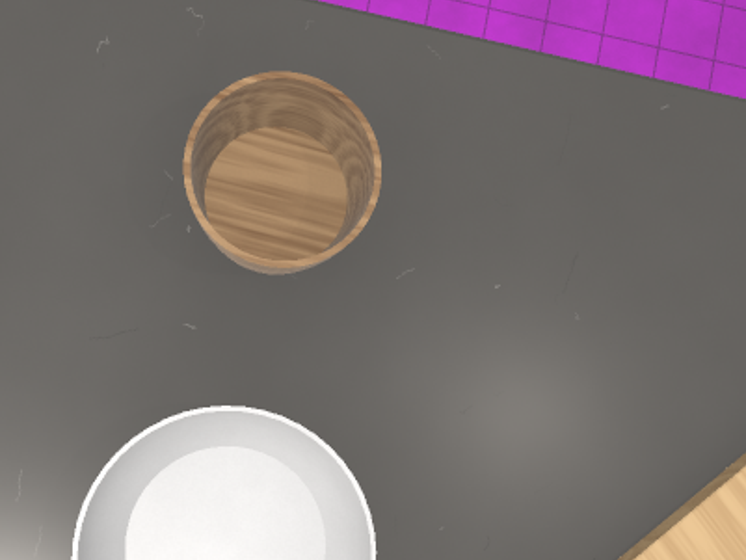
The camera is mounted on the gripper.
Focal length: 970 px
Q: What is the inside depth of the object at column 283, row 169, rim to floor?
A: approx. 1.4 inches
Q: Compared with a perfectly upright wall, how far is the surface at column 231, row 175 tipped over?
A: approx. 90°
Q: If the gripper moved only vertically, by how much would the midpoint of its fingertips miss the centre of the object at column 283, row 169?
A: approx. 4.4 inches
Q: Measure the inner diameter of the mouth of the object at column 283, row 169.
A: approx. 1.9 inches
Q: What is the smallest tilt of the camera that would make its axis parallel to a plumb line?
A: approx. 11°
